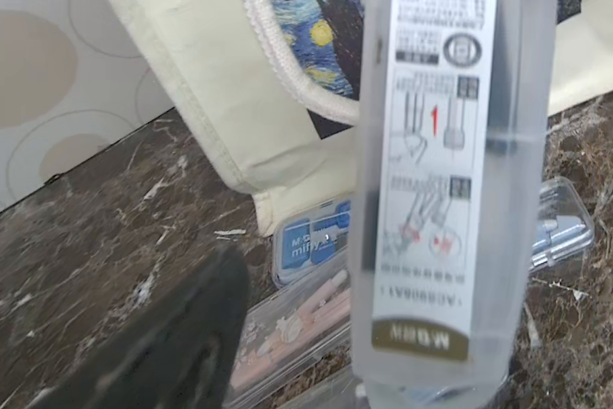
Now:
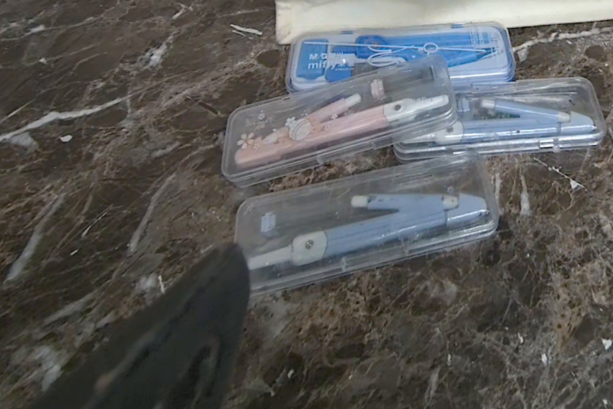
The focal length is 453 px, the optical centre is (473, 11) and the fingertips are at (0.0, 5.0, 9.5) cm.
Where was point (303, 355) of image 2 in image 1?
out of view
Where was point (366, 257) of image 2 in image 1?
out of view
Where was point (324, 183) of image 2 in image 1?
[326, 381]
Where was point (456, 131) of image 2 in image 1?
[447, 277]
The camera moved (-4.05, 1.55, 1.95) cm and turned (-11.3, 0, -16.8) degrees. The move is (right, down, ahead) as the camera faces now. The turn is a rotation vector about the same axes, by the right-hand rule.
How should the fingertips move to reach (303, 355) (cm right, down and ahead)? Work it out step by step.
In image 1: out of view, so can't triangulate
Estimated depth ≈ 21.6 cm
Right of the camera ≈ -8.1 cm
Down from the camera ≈ 15.4 cm
Offset = (right, down, depth) - fingertips = (-8.1, 15.4, 21.6) - (0.0, 5.0, 9.5) = (-8.1, 10.4, 12.1) cm
Between the fingers? no
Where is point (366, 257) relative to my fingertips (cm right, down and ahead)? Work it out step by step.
In image 1: out of view, so can't triangulate
Estimated depth ≈ 23.8 cm
Right of the camera ≈ -5.6 cm
Down from the camera ≈ 12.1 cm
Offset = (right, down, depth) - fingertips = (-5.6, 12.1, 23.8) - (0.0, 5.0, 9.5) = (-5.6, 7.1, 14.3) cm
Between the fingers? no
